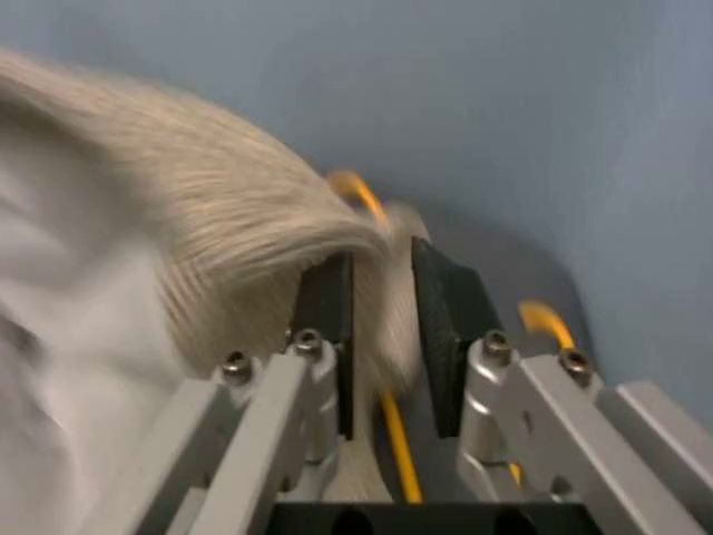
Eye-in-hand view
The distance from the camera to the surface at x=225, y=88 is 48.8cm.
As for the surface at x=210, y=77 and the surface at x=388, y=45, the farther away is the surface at x=210, y=77.
The nearer to the camera, of the surface at x=37, y=33 and the surface at x=353, y=54, is the surface at x=353, y=54.
